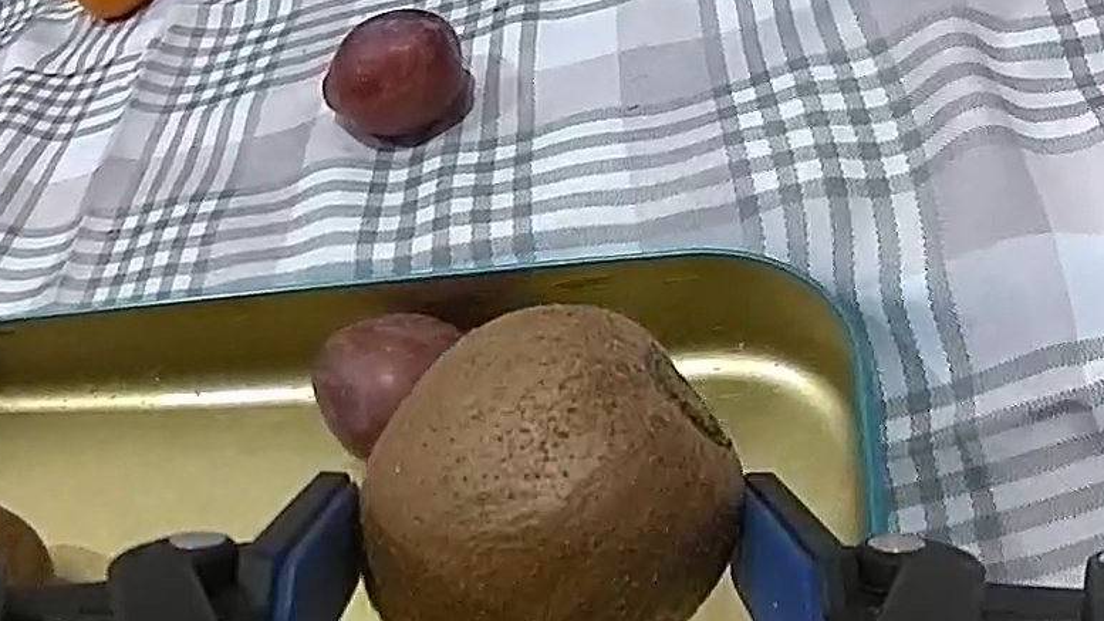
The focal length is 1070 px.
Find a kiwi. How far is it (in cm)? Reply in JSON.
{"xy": [552, 495], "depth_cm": 12.0}
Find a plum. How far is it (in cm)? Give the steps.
Pixel: (363, 373)
Edges: (326, 424), (413, 313)
Apparent size = √((413 − 326)² + (424 − 313)²) = 141 px
Physical size ≈ 3.3 cm
Depth = focal length × physical size ÷ apparent size = 1070 × 3.3 ÷ 141 = 25.0 cm
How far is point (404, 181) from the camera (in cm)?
30.0
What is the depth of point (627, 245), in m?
0.26
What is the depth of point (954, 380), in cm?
21.3
